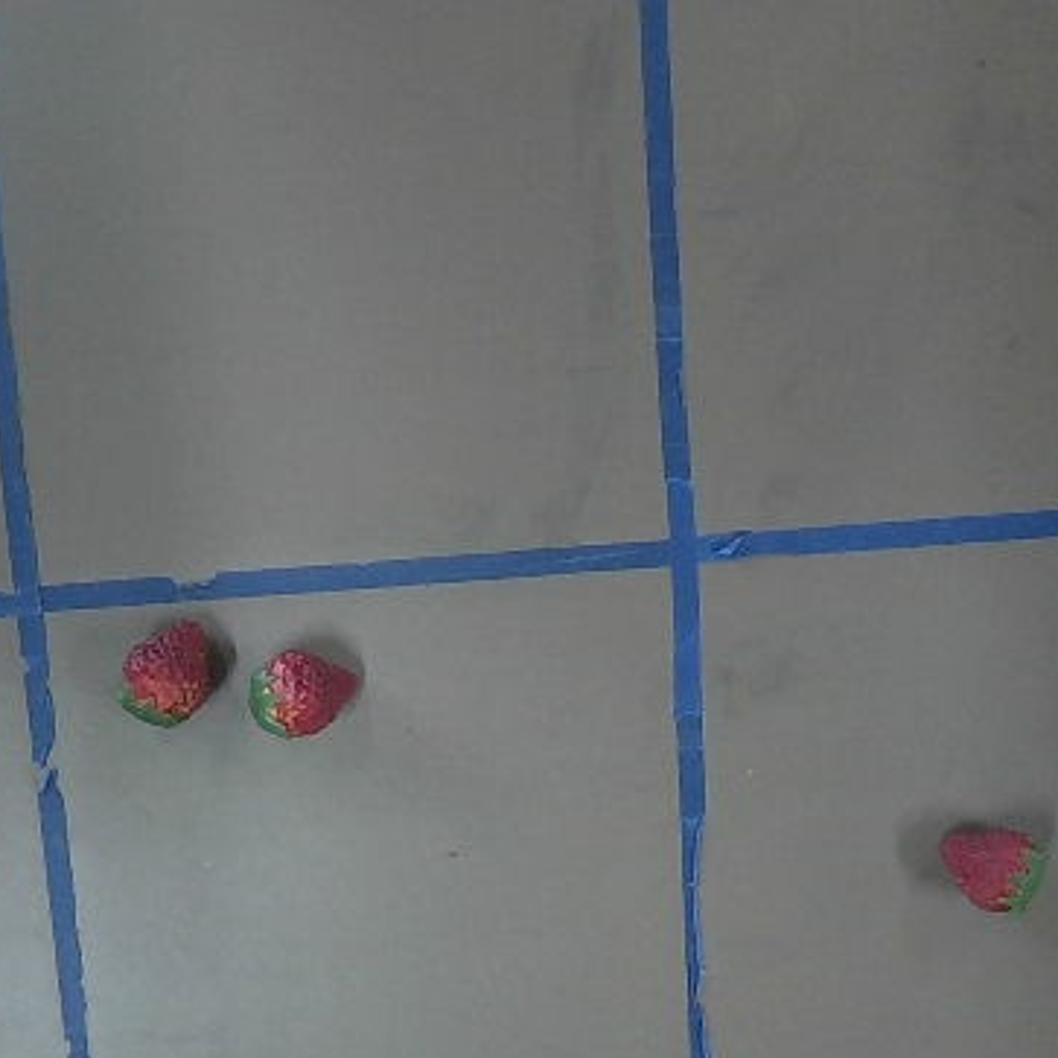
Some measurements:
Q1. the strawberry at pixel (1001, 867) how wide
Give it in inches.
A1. 1.3 inches.

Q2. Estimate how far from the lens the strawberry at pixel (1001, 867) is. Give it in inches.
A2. 19.3 inches.

